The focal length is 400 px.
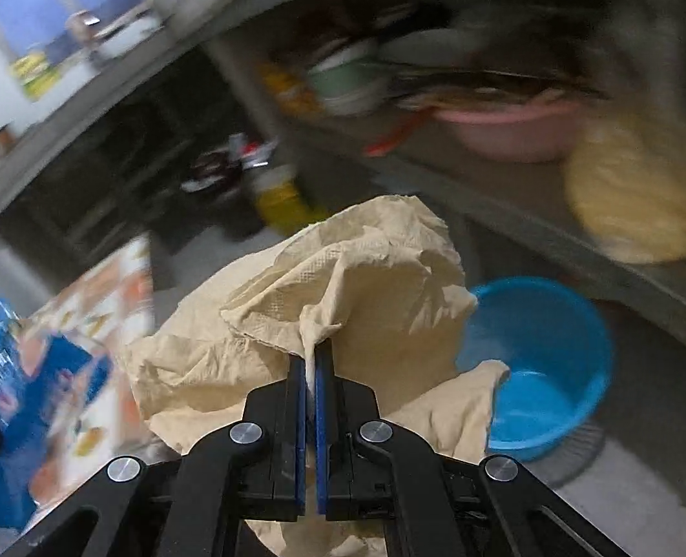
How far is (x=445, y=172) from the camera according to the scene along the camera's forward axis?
0.533m

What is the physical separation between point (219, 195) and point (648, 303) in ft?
3.979

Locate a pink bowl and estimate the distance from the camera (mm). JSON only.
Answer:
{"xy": [512, 128], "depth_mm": 403}

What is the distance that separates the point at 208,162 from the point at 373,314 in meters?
1.298

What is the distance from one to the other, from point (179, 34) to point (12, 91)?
1.007 meters

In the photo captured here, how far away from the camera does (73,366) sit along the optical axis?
38.3 cm

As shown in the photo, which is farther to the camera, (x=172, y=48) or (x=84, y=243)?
(x=84, y=243)

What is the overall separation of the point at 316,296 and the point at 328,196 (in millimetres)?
1100

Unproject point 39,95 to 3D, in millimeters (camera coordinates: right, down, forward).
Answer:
(-1287, -776, 1198)

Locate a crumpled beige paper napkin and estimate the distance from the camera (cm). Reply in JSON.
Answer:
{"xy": [331, 299], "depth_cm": 11.7}

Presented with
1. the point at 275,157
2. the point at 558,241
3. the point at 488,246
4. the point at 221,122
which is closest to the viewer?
the point at 558,241

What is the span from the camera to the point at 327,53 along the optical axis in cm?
71.6

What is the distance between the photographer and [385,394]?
135 mm

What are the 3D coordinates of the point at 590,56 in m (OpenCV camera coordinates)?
(0.265, -0.227, 0.311)

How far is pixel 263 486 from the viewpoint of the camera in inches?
2.71

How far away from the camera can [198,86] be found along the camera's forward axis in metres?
1.285

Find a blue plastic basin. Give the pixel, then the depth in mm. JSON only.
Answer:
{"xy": [544, 363], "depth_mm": 616}

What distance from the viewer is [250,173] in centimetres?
109.9

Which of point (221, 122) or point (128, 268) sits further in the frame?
point (221, 122)

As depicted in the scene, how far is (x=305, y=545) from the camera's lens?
0.097 metres
